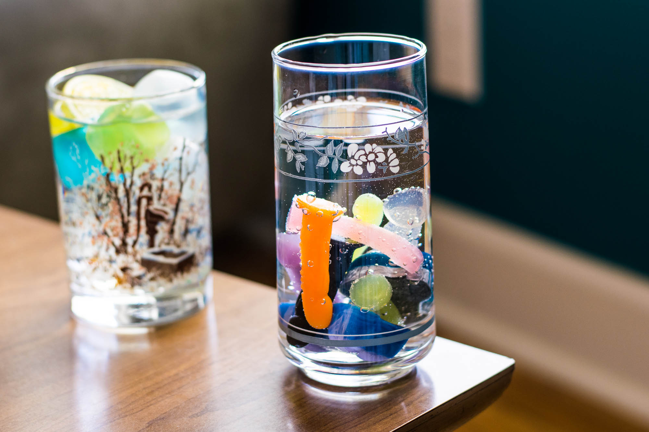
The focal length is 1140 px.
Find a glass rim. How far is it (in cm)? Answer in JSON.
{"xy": [125, 66], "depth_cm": 55.8}
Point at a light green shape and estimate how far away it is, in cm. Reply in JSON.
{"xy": [128, 134], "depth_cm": 51.1}
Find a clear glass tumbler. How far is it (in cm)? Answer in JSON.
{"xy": [353, 207], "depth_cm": 44.7}
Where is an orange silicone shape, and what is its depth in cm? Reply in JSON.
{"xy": [316, 257], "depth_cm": 45.3}
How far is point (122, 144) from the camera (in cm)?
51.1
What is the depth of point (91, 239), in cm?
52.6
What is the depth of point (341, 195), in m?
0.447
